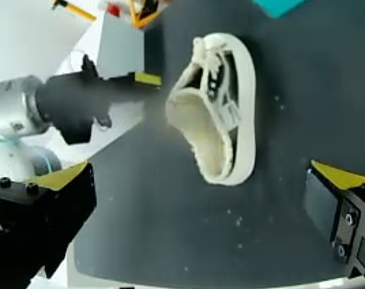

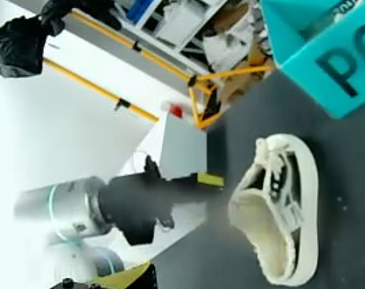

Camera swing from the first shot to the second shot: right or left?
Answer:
left
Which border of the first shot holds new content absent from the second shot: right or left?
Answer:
right
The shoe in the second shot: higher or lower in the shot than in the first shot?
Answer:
lower
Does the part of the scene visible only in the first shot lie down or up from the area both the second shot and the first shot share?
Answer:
down
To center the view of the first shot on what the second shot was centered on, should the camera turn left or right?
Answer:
left
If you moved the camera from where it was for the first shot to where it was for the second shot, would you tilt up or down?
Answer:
up
